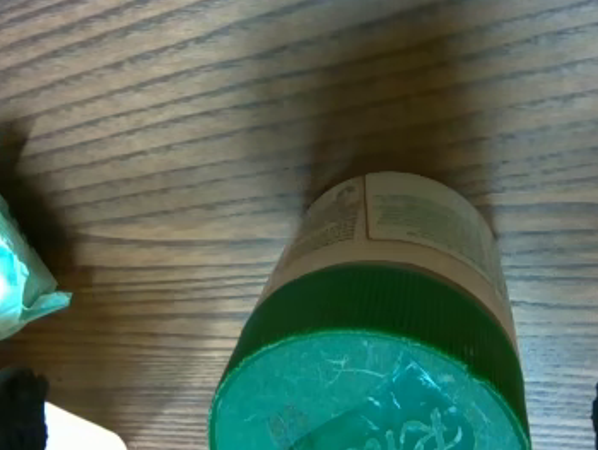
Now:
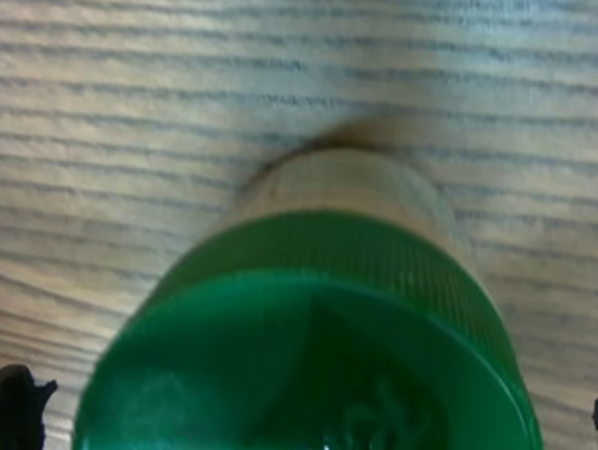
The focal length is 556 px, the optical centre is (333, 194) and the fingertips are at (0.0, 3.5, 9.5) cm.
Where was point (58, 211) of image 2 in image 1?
[141, 172]
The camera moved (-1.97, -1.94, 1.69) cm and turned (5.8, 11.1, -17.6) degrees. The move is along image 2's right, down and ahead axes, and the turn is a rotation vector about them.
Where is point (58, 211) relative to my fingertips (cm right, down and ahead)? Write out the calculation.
Match in image 1: (141, 172)
Lens distortion: small
Corrected for the turn = (141, 172) rotated by (-5.8, -11.1, 17.6) degrees = (22, 149)
Disparity in y = 149 − 211 = -62 px
Pixels from centre = 149 − 194 = -45 px
Depth = (focal length × move down − pixels from centre × move ahead) / disparity = (556 × (-1.94) − (-45) × 1.69) / (-62) = (-1078.64 − (-76.05)) / (-62) = -1002.59 / (-62) = 16.2 cm
Right of the camera = (x − centre x) × depth / focal length = (58 − 333) × 16.2 / 556 = -8.0 cm
Down from the camera = (y − centre y) × depth / focal length = (211 − 194) × 16.2 / 556 = 0.5 cm
From the fingertips = (right, down, depth) − fingertips = (-8.0, 0.5, 16.2) − (0.0, 3.5, 9.5) = (-8.0, -3.0, 6.7) cm
Between the fingers? no
